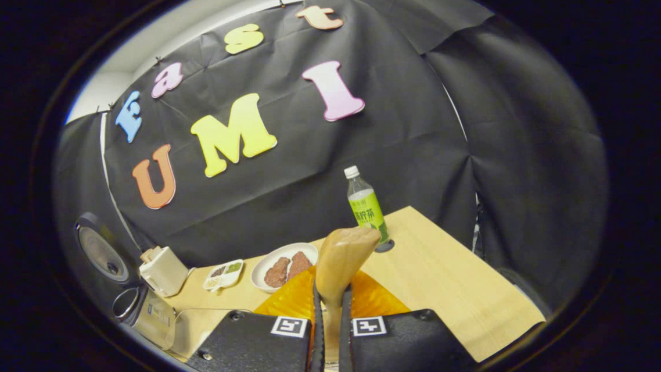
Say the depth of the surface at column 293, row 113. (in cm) 67.9 centimetres
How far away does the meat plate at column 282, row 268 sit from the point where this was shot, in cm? 45.6 centimetres
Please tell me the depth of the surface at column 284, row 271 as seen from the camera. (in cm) 44.3 centimetres
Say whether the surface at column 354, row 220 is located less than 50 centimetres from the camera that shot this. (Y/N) N
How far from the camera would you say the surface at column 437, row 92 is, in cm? 60.3 centimetres
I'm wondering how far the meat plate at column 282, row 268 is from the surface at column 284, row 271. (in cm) 1.6 centimetres
